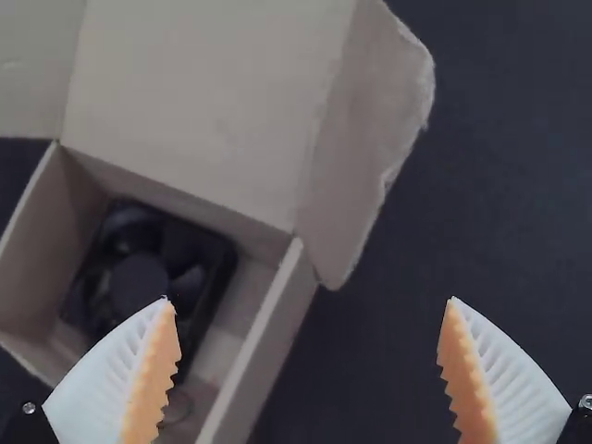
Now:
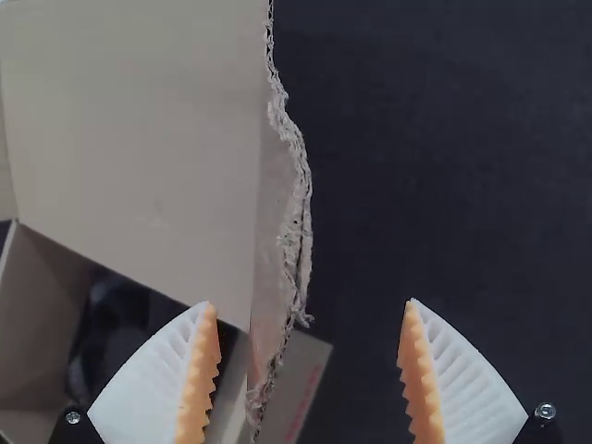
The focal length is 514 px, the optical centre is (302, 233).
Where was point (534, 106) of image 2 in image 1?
[486, 120]
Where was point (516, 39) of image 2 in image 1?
[476, 69]
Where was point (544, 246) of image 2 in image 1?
[490, 222]
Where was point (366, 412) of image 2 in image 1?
[344, 344]
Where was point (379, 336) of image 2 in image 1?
[356, 281]
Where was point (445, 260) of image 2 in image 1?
[411, 225]
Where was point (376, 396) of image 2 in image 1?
[352, 330]
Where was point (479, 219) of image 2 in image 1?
[439, 197]
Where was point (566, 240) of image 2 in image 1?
[508, 219]
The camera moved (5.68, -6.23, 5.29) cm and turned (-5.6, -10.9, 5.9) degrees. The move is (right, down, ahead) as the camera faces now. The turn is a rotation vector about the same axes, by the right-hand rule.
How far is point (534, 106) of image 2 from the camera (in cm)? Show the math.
In image 1: (486, 120)
Lens distortion: too large to triangulate
Depth ~ 26.6 cm
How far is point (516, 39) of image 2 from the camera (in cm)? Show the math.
In image 1: (476, 69)
Lens distortion: too large to triangulate
Depth ~ 27.9 cm
